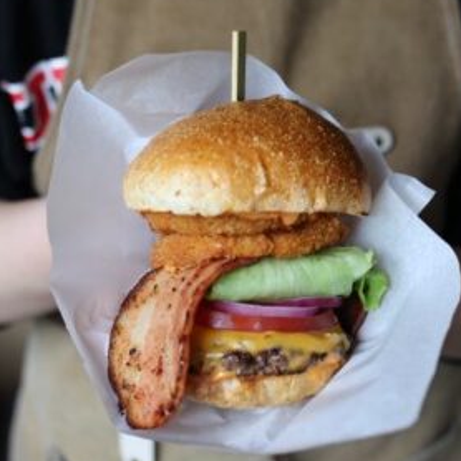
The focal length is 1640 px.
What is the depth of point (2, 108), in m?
0.871
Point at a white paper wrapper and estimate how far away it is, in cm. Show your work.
Position in the image: (128, 241)
Edges: (58, 135), (423, 393)
Size in pixels = sqrt((423 - 58)**2 + (393 - 135)**2) = 447 px
True size ~ 21.1 cm
Depth = focal length * true size / size in pixels = 1640 * 21.1 / 447 = 77.4 cm
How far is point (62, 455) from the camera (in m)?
0.920
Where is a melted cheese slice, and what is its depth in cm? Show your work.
Position in the image: (261, 342)
Edges: (191, 350), (349, 344)
Size in pixels = sqrt((349 - 191)**2 + (350 - 344)**2) = 158 px
True size ~ 7.4 cm
Depth = focal length * true size / size in pixels = 1640 * 7.4 / 158 = 76.8 cm
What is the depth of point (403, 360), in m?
0.761
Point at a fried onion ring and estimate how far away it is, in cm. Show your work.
Position in the image: (247, 244)
Edges: (150, 256), (347, 232)
Size in pixels = sqrt((347 - 150)**2 + (256 - 232)**2) = 198 px
True size ~ 9.1 cm
Depth = focal length * true size / size in pixels = 1640 * 9.1 / 198 = 75.4 cm
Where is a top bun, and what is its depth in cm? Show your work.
Position in the image: (249, 164)
Edges: (130, 166), (360, 161)
Size in pixels = sqrt((360 - 130)**2 + (166 - 161)**2) = 230 px
True size ~ 10.3 cm
Depth = focal length * true size / size in pixels = 1640 * 10.3 / 230 = 73.4 cm
